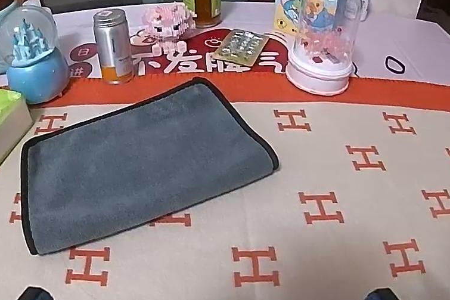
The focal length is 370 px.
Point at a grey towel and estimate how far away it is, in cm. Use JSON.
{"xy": [99, 178], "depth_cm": 42.0}
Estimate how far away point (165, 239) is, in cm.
38.4
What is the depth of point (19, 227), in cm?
39.1
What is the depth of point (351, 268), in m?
0.36
